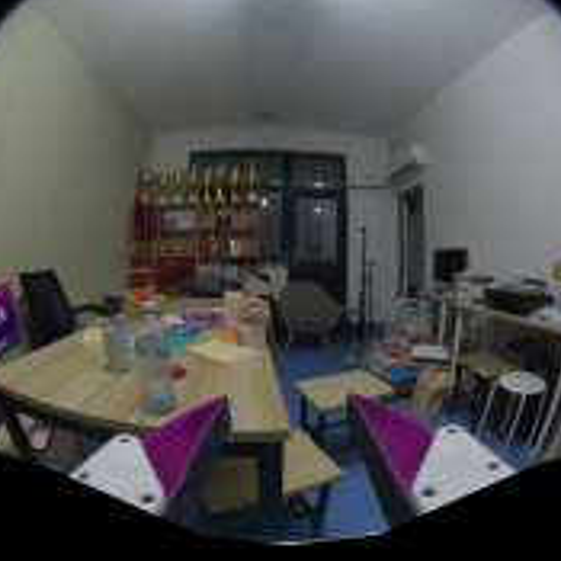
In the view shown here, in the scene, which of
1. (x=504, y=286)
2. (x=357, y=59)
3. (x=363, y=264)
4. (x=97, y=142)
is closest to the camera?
(x=504, y=286)

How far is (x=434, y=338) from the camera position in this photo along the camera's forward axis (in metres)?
2.626

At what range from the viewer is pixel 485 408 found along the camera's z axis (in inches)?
44.65

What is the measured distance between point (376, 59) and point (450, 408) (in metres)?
3.183

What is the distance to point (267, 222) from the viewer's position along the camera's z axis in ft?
13.169

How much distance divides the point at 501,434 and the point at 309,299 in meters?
2.610

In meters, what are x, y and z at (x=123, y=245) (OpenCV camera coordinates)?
(-2.139, -0.494, 3.365)

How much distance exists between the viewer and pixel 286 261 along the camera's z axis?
4064mm

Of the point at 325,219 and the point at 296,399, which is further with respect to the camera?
the point at 325,219

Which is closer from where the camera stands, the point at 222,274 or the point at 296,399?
the point at 296,399

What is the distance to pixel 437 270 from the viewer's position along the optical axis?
9.190 feet

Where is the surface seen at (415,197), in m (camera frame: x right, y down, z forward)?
(1.993, -1.262, 3.709)

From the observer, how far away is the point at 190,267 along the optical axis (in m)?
3.731

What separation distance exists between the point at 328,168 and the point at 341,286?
1.854 m

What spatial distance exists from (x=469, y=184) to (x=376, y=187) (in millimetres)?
2005

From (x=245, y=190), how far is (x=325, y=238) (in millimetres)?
1370

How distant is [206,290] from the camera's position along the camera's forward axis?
8.835 ft

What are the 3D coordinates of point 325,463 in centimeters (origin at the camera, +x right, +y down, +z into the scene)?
(13.4, 56.1, 72.1)

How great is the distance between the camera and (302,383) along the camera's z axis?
1.396 meters

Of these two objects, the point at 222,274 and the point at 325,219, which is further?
the point at 325,219

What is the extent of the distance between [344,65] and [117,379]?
3.149 metres

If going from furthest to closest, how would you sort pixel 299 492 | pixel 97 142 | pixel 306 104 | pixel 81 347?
pixel 306 104, pixel 97 142, pixel 81 347, pixel 299 492

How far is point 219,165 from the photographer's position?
3840mm
